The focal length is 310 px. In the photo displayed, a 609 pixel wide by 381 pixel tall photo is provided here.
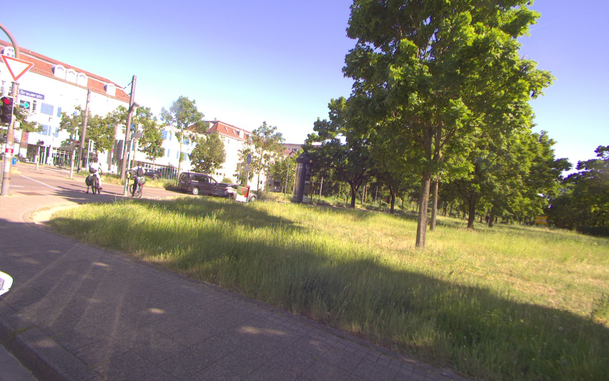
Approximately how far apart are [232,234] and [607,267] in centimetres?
1208

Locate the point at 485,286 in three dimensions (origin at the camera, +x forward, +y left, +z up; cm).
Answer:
(626, -358, -168)

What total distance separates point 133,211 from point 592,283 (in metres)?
12.1

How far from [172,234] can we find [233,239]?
4.56ft

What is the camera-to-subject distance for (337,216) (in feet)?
57.5

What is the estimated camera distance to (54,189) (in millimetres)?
15513

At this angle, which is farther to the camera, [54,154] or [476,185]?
[54,154]

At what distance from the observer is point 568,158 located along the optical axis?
24.0m

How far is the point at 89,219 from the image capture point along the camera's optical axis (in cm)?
768

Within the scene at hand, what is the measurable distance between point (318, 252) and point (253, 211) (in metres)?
8.52

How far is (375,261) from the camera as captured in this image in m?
6.27

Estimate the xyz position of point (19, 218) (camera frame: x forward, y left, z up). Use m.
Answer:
(7.48, 6.85, -0.44)

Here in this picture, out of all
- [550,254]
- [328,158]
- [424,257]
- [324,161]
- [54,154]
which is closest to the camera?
[424,257]

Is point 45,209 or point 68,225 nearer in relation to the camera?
point 68,225

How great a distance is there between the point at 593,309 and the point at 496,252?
20.5 ft

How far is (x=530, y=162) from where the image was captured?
66.7 ft

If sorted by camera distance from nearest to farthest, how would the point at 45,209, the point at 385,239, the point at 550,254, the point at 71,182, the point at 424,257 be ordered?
1. the point at 424,257
2. the point at 45,209
3. the point at 385,239
4. the point at 550,254
5. the point at 71,182

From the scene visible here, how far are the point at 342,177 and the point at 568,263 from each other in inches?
912

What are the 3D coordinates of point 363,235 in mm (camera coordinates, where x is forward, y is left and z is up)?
(12280, -2267, -1355)

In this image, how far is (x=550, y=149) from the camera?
24.8m

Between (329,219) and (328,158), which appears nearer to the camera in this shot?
(329,219)

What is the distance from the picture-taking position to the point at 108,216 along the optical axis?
296 inches

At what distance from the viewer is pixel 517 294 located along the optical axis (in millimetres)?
6041
